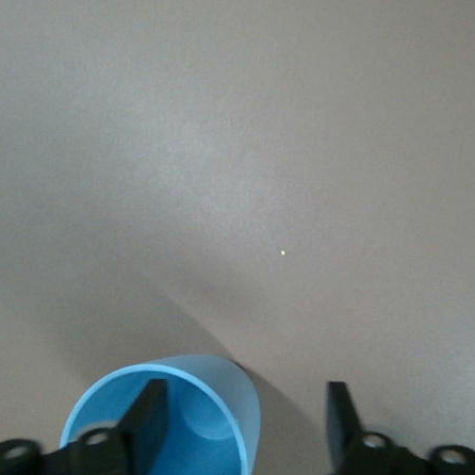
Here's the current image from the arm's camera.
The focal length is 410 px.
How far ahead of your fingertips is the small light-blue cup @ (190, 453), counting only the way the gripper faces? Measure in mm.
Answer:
82
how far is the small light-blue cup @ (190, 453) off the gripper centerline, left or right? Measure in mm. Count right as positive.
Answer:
-41
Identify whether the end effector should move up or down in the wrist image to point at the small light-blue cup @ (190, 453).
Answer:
down
